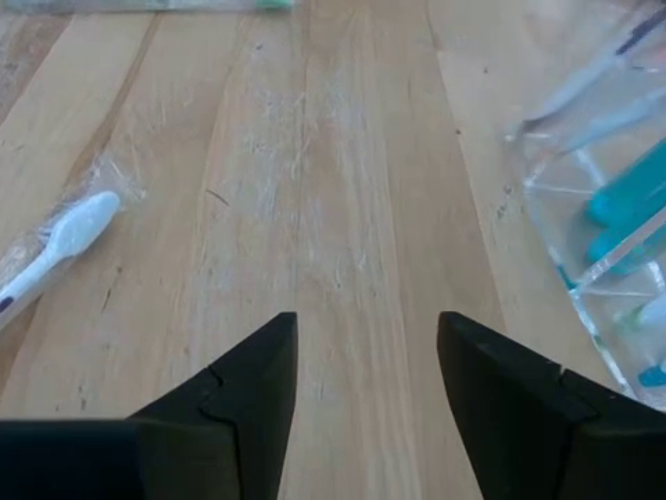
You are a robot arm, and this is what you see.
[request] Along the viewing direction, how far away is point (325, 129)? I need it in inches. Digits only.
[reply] 9.8
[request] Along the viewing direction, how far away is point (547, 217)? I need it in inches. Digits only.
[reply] 9.7
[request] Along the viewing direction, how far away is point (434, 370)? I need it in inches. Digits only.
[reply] 7.0
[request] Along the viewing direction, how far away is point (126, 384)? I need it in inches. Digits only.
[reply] 5.9
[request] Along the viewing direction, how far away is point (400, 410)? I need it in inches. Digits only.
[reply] 6.5
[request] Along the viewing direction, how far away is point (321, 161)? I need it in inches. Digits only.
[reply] 9.2
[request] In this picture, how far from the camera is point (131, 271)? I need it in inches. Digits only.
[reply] 6.8
